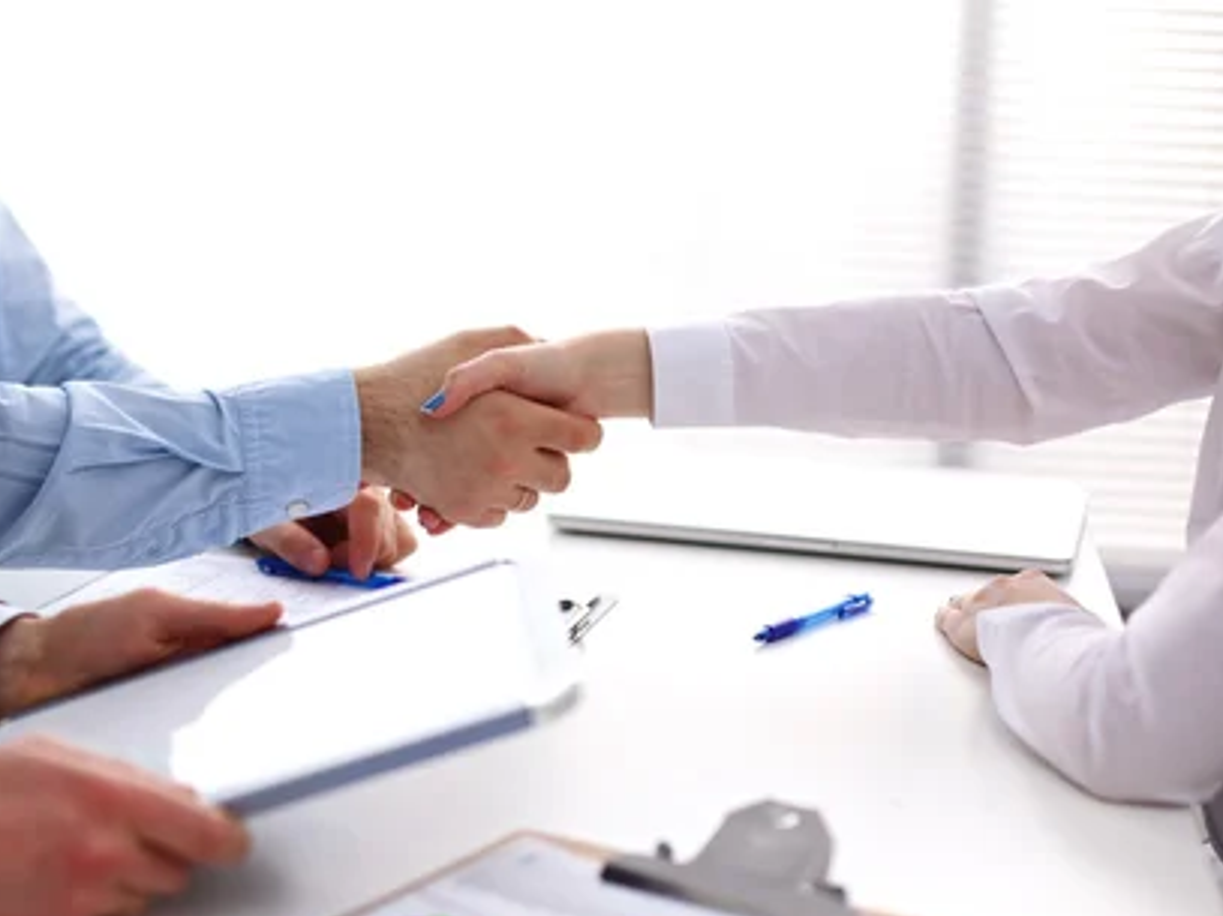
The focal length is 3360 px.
> What depth does the camera see the metal clip on clipboard at (752, 872) at?
1.38 m
> Relative to the camera, is the surface at (169, 851) nearer than the surface at (157, 659)?
Yes
> what depth is the surface at (782, 860) at
1.39 m
> What is the depth value of the surface at (1188, 644)?
1.53 m
